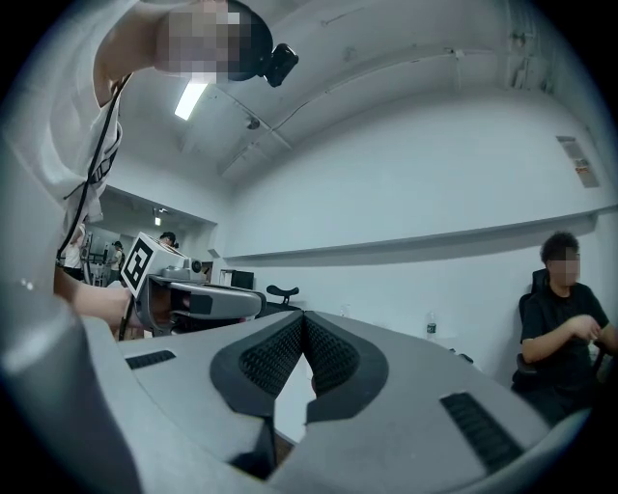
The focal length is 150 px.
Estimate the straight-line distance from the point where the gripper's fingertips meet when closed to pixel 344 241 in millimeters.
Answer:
1124

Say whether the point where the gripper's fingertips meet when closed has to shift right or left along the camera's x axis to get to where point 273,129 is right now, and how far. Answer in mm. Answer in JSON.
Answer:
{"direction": "left", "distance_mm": 414}

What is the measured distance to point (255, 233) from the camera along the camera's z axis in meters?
2.009

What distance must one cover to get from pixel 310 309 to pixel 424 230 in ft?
4.000

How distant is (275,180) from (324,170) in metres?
0.840

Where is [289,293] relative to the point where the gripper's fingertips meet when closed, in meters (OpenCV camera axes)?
(-0.152, 0.438, 1.261)

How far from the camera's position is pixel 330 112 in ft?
4.787

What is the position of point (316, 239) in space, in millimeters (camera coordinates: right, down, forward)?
(100, -33, 1354)

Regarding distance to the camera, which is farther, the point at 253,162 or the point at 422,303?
the point at 253,162

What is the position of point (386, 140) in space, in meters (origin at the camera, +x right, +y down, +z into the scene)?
(0.778, -0.987, 1.121)

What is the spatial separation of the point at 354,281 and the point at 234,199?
2.794 metres

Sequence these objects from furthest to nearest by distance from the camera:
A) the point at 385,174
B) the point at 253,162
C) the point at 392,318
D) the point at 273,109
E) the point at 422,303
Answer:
the point at 253,162, the point at 273,109, the point at 385,174, the point at 392,318, the point at 422,303

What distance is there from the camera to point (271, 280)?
1.831 meters

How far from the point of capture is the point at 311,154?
169.3cm

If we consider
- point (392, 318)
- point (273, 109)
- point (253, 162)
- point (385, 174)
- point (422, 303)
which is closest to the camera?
point (422, 303)

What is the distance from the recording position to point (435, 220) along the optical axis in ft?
2.605

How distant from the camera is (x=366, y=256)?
1.193m

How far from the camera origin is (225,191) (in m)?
2.746

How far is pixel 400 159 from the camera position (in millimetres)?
1018

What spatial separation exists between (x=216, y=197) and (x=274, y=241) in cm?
190.4

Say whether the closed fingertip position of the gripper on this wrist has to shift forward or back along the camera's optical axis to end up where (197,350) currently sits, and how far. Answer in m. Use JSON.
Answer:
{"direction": "back", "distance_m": 0.059}

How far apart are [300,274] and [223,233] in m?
1.989

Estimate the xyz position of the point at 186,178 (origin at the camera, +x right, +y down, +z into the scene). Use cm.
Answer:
(-218.9, -120.6, 212.1)

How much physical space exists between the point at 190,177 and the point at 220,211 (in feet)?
2.936

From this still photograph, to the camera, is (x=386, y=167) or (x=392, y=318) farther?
(x=386, y=167)

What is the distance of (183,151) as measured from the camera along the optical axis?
2018 millimetres

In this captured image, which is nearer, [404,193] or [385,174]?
[404,193]
